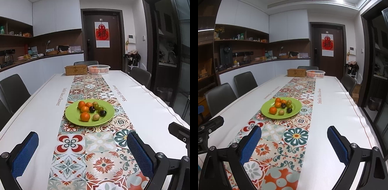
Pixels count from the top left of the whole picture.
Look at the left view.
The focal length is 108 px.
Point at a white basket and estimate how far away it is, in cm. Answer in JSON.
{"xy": [99, 69], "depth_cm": 110.2}
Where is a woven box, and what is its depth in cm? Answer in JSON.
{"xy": [76, 70], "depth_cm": 117.2}
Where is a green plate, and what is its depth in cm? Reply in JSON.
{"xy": [73, 117], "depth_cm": 45.1}
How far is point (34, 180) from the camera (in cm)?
20.8
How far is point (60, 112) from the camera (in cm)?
51.3
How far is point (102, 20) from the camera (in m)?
1.979
